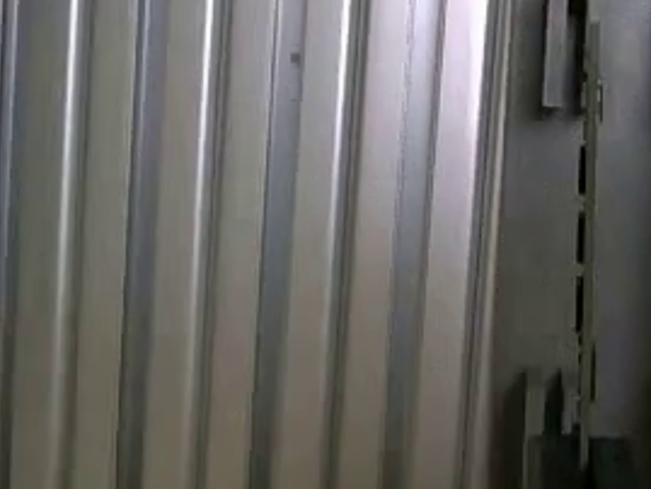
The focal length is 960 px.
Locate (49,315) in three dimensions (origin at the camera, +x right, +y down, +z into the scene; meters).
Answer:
(-0.080, 0.021, 0.303)

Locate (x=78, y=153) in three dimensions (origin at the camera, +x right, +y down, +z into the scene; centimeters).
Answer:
(-7.1, -2.7, 29.7)

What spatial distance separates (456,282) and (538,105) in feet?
0.19

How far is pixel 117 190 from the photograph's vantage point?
296mm

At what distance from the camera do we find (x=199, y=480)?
30.1cm

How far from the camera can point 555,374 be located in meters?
0.27

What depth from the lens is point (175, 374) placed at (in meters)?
0.30

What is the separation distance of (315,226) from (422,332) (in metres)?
0.04

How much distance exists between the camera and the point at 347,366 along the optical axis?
0.948 feet

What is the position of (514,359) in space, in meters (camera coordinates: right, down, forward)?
(0.055, 0.034, 0.277)

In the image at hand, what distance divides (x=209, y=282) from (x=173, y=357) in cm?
2.5

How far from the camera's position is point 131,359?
303 mm

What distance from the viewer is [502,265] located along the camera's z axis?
274 mm

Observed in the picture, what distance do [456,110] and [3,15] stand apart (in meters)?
0.14

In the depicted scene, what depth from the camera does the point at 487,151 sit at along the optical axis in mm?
274

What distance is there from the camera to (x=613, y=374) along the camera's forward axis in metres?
0.27

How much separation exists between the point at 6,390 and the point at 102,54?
0.349 feet

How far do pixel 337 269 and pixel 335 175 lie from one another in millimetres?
28
